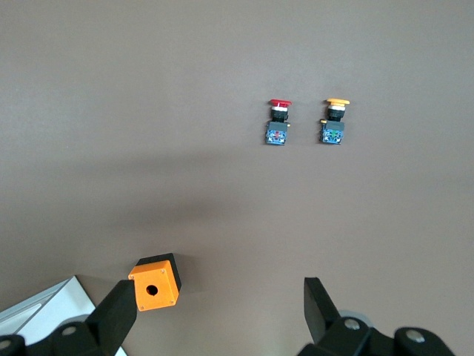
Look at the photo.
Q1. how far the red-capped button seen at (279, 122) from gripper fingers
A1. about 380 millimetres

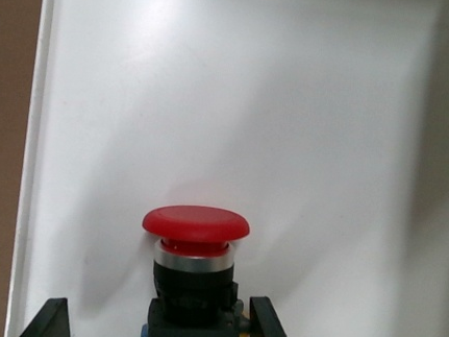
Q2. how far the button seen at (194, 309) from gripper fingers
A2. about 31 millimetres

